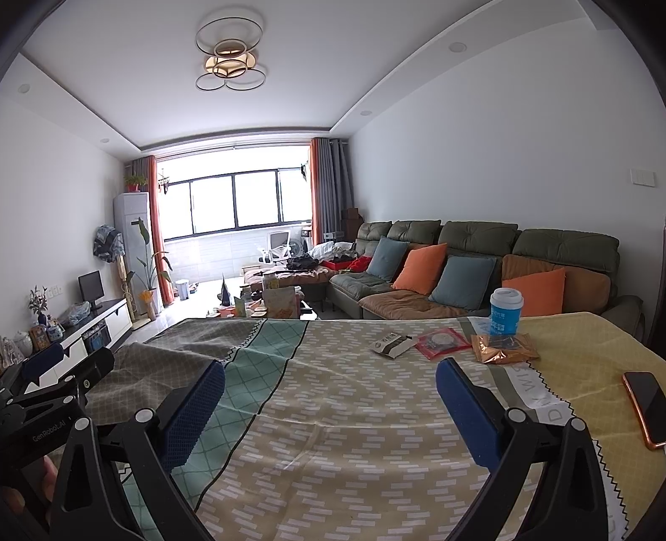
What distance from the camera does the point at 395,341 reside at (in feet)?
1.202

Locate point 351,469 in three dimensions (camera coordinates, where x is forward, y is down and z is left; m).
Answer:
(0.162, 0.159, -0.016)

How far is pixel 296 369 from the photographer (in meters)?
0.323

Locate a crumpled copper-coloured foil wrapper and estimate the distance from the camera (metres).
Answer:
(503, 349), 0.291 metres

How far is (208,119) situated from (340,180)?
2190 millimetres

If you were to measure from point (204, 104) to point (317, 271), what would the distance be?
2.272 meters

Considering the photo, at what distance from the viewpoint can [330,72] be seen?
1.951 metres

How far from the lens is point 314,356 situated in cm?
35.9

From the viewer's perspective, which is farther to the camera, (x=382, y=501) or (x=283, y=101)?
(x=283, y=101)

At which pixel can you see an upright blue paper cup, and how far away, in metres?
(506, 311), 0.333 metres

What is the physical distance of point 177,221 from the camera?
4.403 metres

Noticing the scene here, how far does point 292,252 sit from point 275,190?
1.575 meters

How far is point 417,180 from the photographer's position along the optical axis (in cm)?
244.3

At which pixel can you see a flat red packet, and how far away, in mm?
(442, 343), 354 mm

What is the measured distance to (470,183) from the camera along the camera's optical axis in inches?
70.32

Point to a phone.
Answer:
(646, 408)

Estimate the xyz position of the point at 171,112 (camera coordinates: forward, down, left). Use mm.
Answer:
(2053, -1796, 1767)

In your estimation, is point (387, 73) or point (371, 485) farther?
point (387, 73)

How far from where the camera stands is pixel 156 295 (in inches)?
114.26

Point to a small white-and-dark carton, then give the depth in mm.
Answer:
(394,345), 359 mm

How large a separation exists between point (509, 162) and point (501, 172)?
4.30 inches
